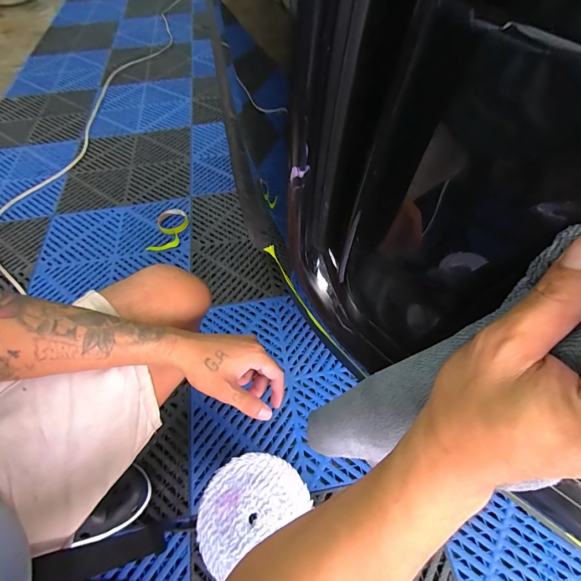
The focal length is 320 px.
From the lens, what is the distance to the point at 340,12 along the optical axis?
0.135 m

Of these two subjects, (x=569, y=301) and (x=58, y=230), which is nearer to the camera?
(x=569, y=301)

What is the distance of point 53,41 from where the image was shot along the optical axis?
71.86 inches

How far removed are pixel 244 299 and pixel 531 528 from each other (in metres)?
0.659

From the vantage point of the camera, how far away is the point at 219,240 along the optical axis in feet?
2.882

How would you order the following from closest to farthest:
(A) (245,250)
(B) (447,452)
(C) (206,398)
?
1. (B) (447,452)
2. (C) (206,398)
3. (A) (245,250)

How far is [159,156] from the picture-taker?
3.713 ft

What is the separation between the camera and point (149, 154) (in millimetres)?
1141

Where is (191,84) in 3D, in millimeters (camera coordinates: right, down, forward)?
(-431, -892, 1407)

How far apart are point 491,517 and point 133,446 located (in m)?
0.562

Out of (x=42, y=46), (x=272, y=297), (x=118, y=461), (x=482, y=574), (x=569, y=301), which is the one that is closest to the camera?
(x=569, y=301)

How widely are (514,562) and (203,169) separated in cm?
118.4

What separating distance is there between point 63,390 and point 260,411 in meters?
0.201

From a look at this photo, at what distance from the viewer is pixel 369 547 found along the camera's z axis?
0.567 ft

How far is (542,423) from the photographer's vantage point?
121 millimetres

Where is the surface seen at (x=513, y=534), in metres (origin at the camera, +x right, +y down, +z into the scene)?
(0.352, 0.386, 0.513)

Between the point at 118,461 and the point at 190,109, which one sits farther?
the point at 190,109

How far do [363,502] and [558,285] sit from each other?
0.149 m

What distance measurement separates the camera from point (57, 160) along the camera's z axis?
1.172m

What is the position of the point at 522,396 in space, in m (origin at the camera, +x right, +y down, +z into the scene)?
(0.091, 0.042, 0.128)

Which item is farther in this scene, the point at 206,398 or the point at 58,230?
the point at 58,230

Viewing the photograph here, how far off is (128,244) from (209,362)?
0.685m

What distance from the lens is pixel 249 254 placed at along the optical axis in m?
0.852
